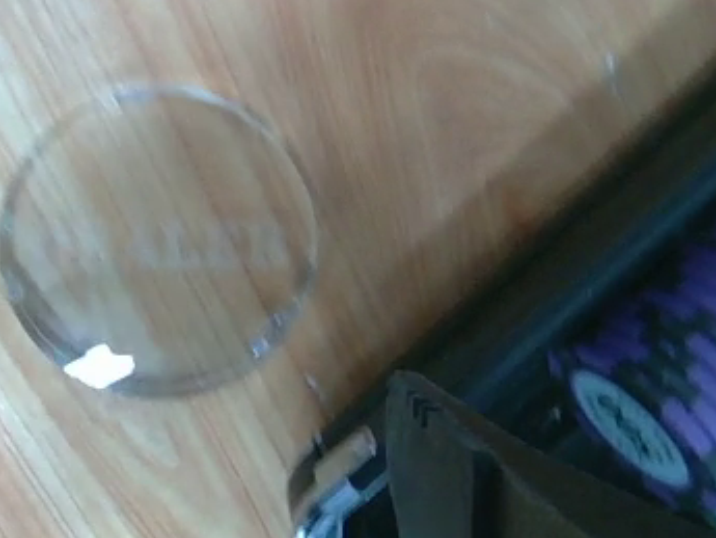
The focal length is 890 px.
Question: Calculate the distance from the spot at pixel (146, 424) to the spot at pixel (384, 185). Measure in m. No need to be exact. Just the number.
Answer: 0.07

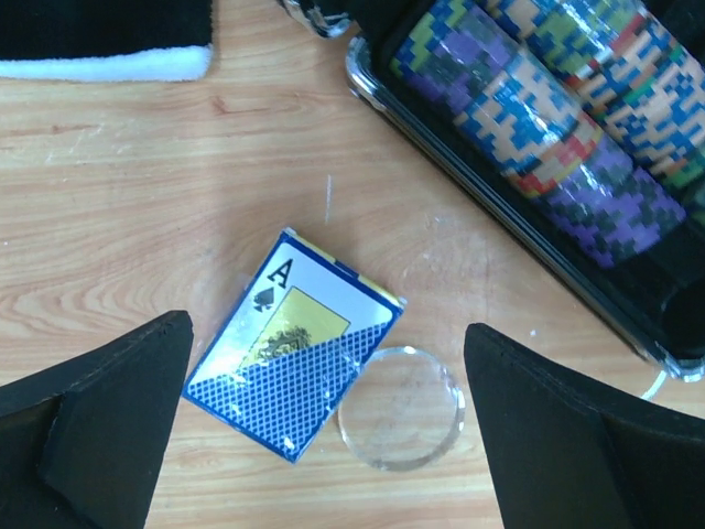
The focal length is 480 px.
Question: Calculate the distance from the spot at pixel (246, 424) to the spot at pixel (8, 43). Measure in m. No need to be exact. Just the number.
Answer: 0.19

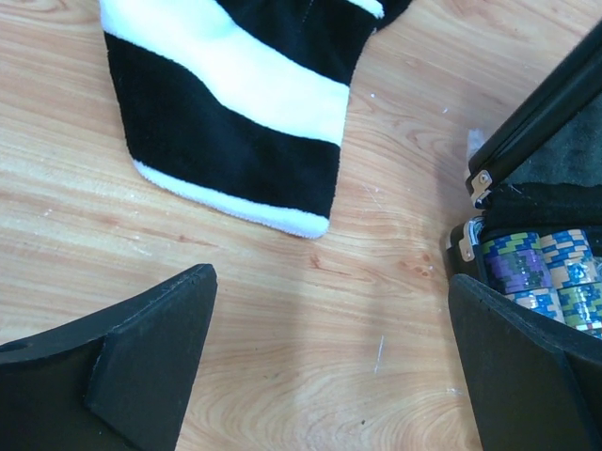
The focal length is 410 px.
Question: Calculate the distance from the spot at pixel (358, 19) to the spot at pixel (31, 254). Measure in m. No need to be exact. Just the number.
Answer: 0.24

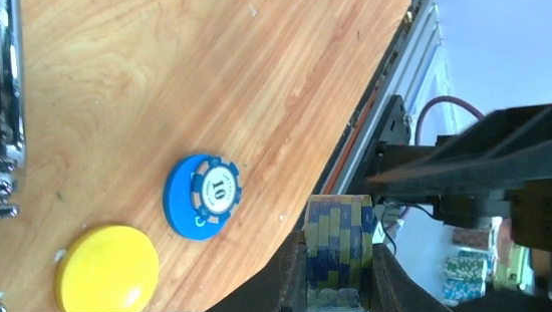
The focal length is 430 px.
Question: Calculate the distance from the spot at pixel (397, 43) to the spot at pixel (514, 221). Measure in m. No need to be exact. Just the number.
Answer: 0.41

